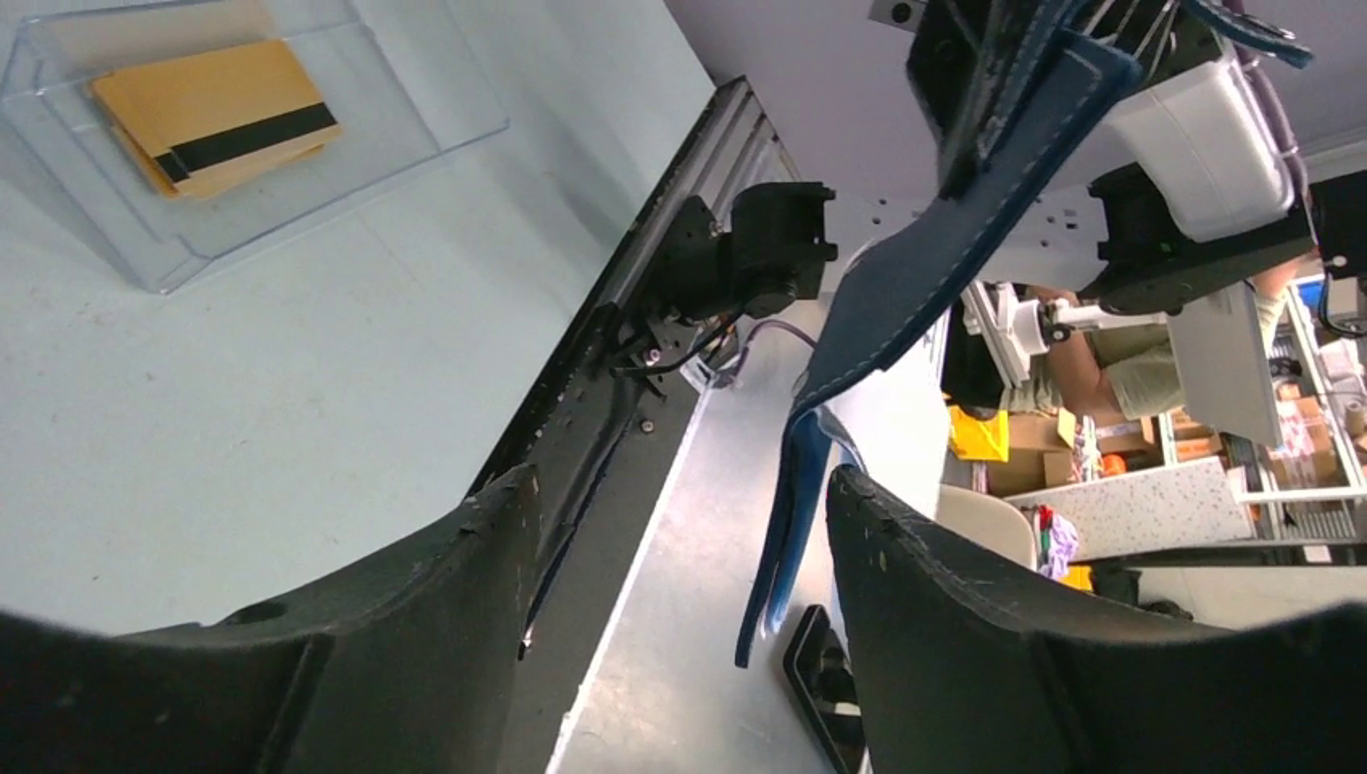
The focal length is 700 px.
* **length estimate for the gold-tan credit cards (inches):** 3.8
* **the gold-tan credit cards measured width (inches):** 2.4
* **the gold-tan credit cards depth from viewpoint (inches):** 12.9
